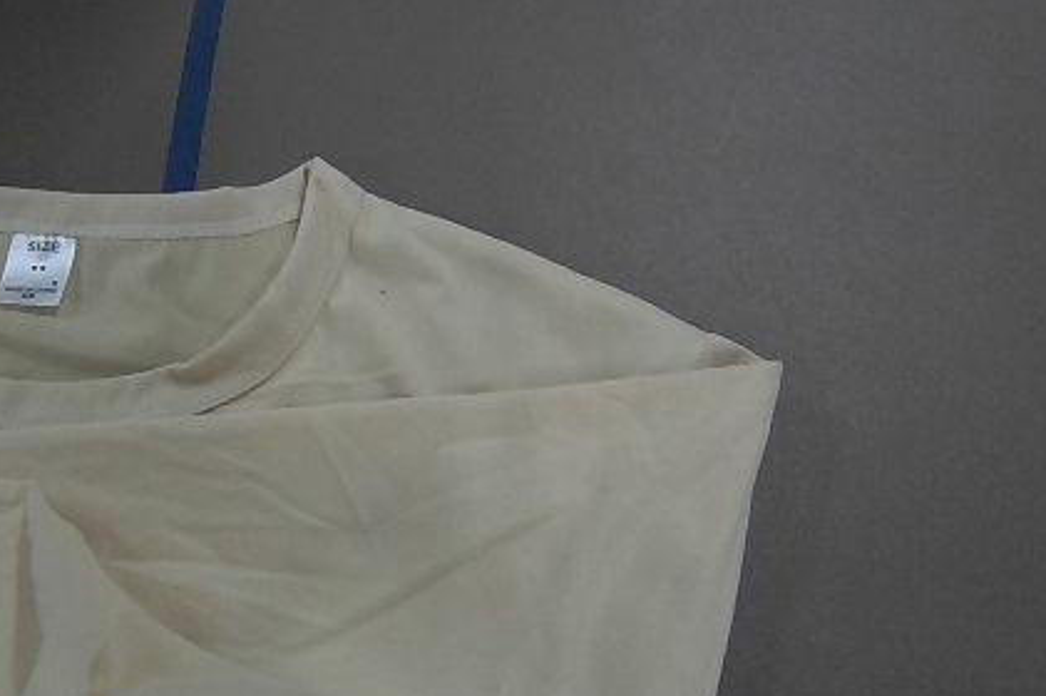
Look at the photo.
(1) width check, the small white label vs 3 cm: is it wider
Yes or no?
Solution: No
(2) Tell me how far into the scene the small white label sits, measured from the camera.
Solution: 35 cm
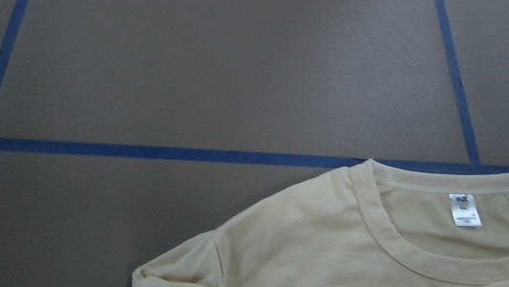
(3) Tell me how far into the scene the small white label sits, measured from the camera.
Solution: 35 cm
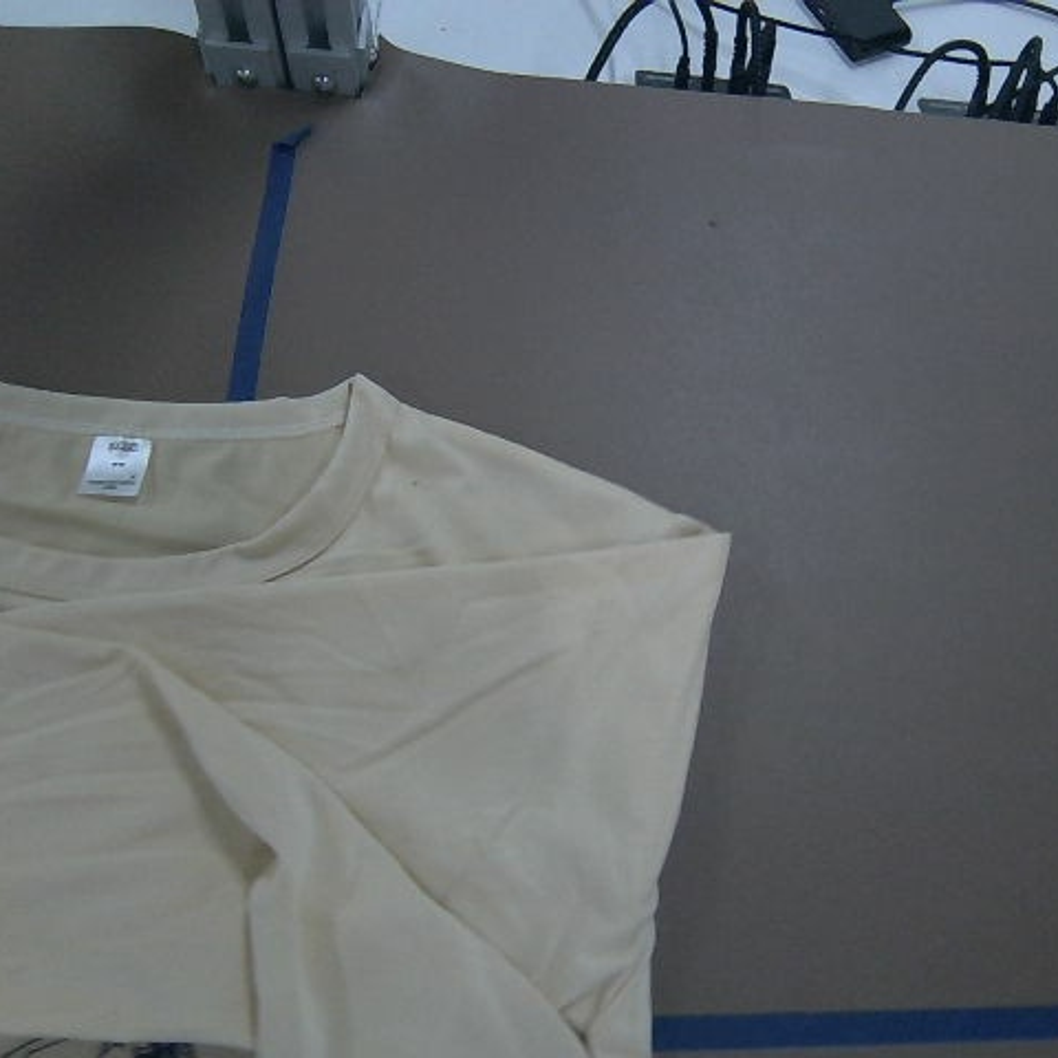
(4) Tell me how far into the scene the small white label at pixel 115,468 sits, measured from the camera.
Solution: 37 cm
